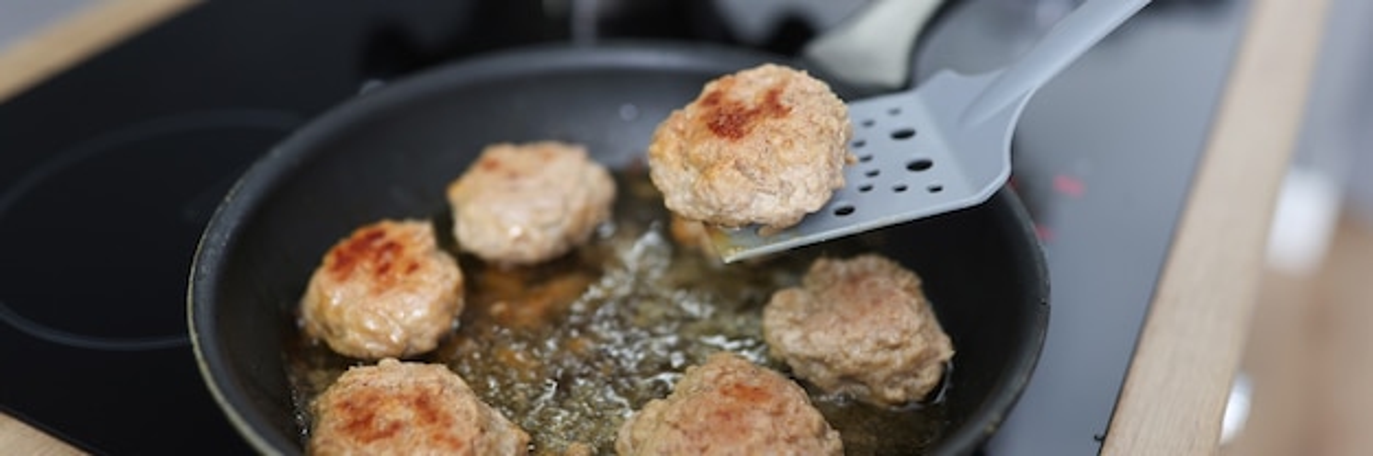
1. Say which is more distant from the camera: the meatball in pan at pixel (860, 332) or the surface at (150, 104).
The surface at (150, 104)
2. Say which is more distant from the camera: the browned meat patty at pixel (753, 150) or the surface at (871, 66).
The surface at (871, 66)
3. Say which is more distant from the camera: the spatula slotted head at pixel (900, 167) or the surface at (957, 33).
The surface at (957, 33)
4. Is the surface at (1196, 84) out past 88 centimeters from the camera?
No
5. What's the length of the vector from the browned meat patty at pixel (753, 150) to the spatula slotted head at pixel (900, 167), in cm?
5.1 centimeters
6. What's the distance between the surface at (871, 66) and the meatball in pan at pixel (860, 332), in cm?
13.7 centimeters
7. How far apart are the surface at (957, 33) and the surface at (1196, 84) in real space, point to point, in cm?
9.9 centimeters
